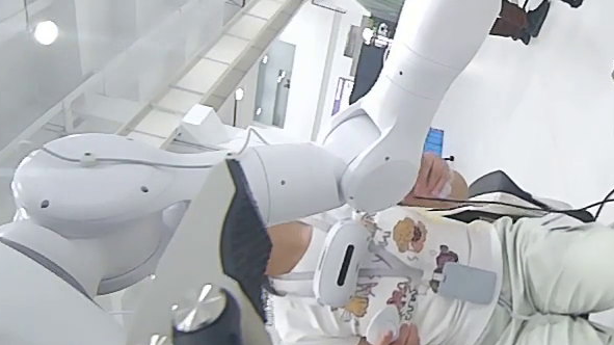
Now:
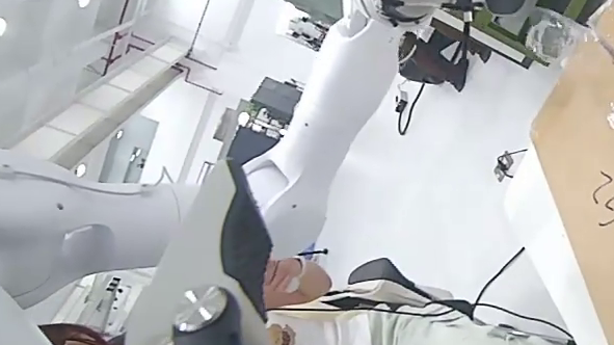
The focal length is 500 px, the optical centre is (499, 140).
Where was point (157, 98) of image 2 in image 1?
[290, 22]
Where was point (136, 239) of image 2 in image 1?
hidden
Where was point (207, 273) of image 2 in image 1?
on the gripper
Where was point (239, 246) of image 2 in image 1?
on the gripper
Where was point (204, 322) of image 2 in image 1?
on the gripper
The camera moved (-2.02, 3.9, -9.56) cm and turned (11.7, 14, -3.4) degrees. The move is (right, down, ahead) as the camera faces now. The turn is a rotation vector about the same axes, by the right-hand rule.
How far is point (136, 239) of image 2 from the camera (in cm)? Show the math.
In image 1: hidden, so can't triangulate
Depth by eye ≈ 48.7 cm
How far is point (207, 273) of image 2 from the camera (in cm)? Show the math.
In image 1: it moves with the camera, so can't triangulate
Depth by eye ≈ 8.9 cm
